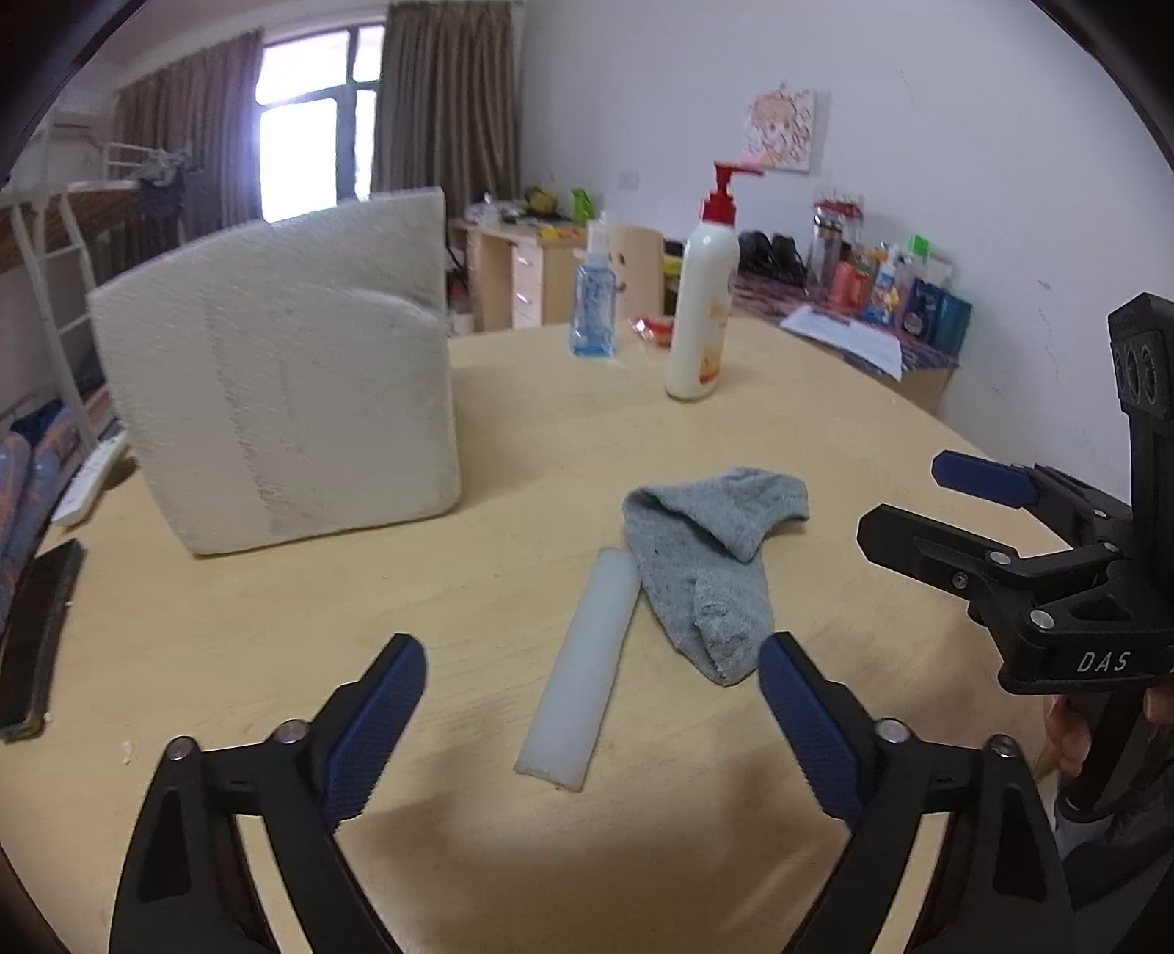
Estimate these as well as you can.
Q1. The object near (580, 660): how wide? Use mm. Use a full sentence.
A1. To grasp the object near (580, 660), the gripper must open about 23mm.

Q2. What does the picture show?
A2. A light wooden table in a bedroom-like room holds a white foam block, a grey cloth item, a pale flat strip and two bottles, with black gripper fingers in front and another gripper device at the right.

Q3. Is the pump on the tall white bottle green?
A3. No, the pump on the tall white bottle is red.

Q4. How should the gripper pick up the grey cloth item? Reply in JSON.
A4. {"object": "grey cloth item", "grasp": "pinch a raised fold from above", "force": "gentle but firm", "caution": "avoid pressing the fingers into the table"}

